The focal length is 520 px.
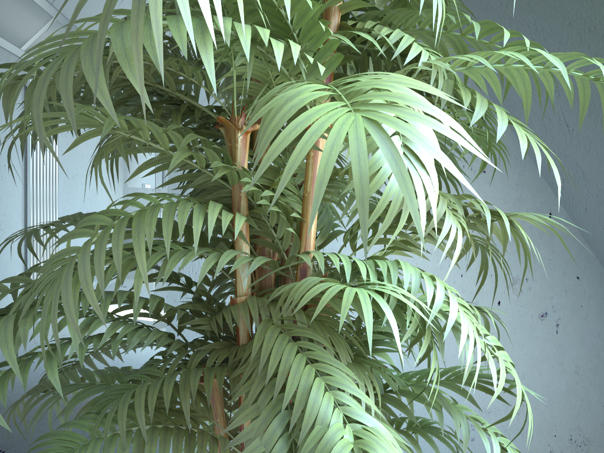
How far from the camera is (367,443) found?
541mm

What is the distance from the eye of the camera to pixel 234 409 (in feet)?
2.93

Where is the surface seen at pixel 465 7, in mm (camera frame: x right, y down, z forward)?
(337, -451, 1077)

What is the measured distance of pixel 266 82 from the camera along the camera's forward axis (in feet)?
2.42

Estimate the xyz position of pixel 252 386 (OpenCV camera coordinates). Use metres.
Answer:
(-0.06, 0.19, 0.63)

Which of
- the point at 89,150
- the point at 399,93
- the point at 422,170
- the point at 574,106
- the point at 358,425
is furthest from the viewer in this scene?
the point at 89,150

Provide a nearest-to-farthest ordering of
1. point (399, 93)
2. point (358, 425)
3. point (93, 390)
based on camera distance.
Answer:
point (399, 93) < point (358, 425) < point (93, 390)

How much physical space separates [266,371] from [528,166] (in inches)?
62.4

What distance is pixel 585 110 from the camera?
757 mm

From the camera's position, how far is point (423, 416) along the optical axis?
75.9 inches

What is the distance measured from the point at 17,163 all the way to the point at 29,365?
4.69 feet

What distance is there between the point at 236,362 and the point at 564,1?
1.17 m

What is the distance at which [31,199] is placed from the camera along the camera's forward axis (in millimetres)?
1829

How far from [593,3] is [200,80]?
99cm

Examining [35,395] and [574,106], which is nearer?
[35,395]

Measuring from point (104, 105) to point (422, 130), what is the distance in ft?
0.96

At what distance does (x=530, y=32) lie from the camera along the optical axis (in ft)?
4.77

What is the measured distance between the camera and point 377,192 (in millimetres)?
994

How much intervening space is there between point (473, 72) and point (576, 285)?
4.83ft

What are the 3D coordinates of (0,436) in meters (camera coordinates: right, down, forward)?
(-1.07, 0.75, 1.86)

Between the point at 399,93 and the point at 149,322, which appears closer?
the point at 399,93

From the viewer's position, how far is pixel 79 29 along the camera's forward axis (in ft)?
1.62
